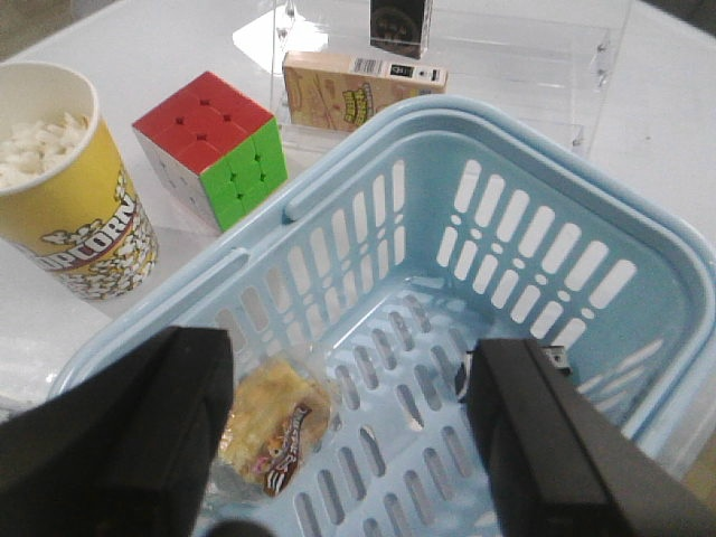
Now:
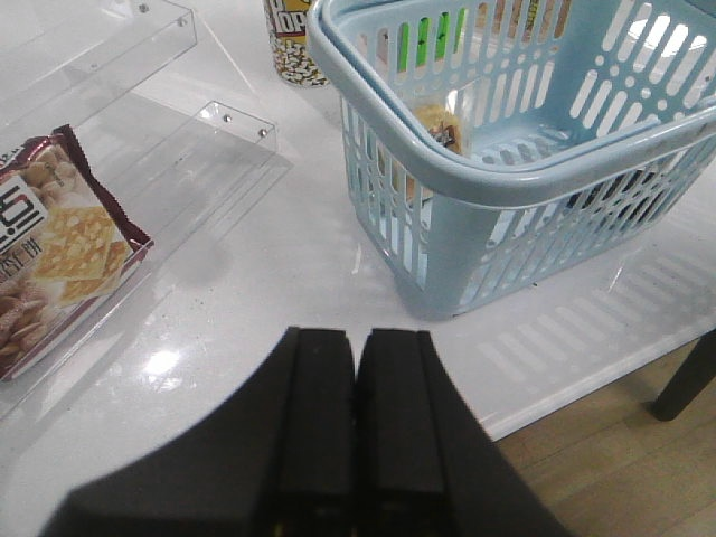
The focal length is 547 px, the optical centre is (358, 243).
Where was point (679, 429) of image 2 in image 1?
hidden
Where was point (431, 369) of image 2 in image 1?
on the gripper
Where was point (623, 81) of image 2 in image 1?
[489, 245]
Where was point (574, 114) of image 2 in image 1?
[442, 263]
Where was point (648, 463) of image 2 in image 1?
hidden
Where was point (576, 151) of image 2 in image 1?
out of view
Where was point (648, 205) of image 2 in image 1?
hidden
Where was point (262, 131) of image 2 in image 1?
hidden
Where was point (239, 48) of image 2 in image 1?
[7, 259]
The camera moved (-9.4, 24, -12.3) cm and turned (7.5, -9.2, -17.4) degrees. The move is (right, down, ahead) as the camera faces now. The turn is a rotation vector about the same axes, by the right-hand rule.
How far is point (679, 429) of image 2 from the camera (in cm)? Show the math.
In image 1: hidden, so can't triangulate
Depth by eye ≈ 116.6 cm
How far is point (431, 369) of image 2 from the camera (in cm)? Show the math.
In image 1: it moves with the camera, so can't triangulate
Depth by eye ≈ 10.0 cm
